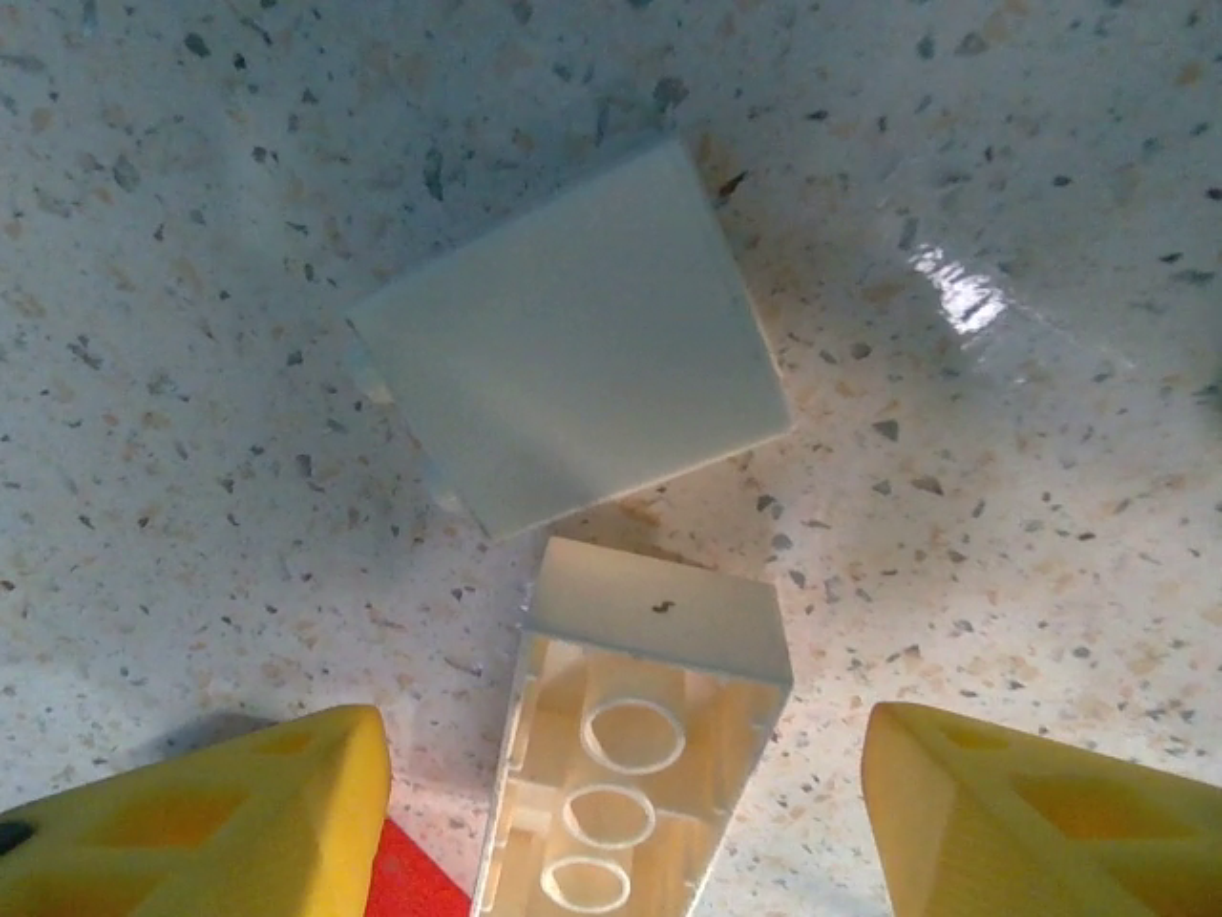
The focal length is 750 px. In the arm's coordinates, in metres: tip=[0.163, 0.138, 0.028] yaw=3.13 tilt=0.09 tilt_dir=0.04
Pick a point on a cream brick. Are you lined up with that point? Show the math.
Cream brick: pixel (650, 616)
Where the gripper would land: (626, 734)
Offset right in the image ≈ 0.003 m
Offset up in the image ≈ 0.016 m
Image right, in the arm's axes = (cos(yaw), sin(yaw)) = (cos(3.13), sin(3.13)) = (-1.000, 0.012)
Image up, in the arm's axes = (-sin(yaw), cos(yaw)) = (-0.012, -1.000)
Move = offset right × image right + offset up × image up = 0.003 × (-1.000, 0.012) + 0.016 × (-0.012, -1.000) = (-0.003, -0.016) m
Goal = tip + move = (0.163, 0.138) + (-0.003, -0.016) = (0.160, 0.122) m
Length of the move = √((-0.003)² + (-0.016)²) = 0.016 m
Lined up (within 0.02 m)? 0.016 < 0.02, so yes
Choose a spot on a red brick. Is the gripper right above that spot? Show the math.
Red brick: pixel (415, 885)
Where the gripper would land: (626, 734)
Offset right in the image ≈ -0.041 m
Offset up in the image ≈ -0.058 m
Image right, in the arm's axes = (cos(yaw), sin(yaw)) = (cos(3.13), sin(3.13)) = (-1.000, 0.012)
Image up, in the arm's axes = (-sin(yaw), cos(yaw)) = (-0.012, -1.000)
Move = offset right × image right + offset up × image up = -0.041 × (-1.000, 0.012) + (-0.058) × (-0.012, -1.000) = (0.042, 0.058) m
Goal = tip + move = (0.163, 0.138) + (0.042, 0.058) = (0.205, 0.196) m
Length of the move = √(0.042² + 0.058²) = 0.072 m
Lined up (within 0.02 m)? 0.072 ≥ 0.02, so no
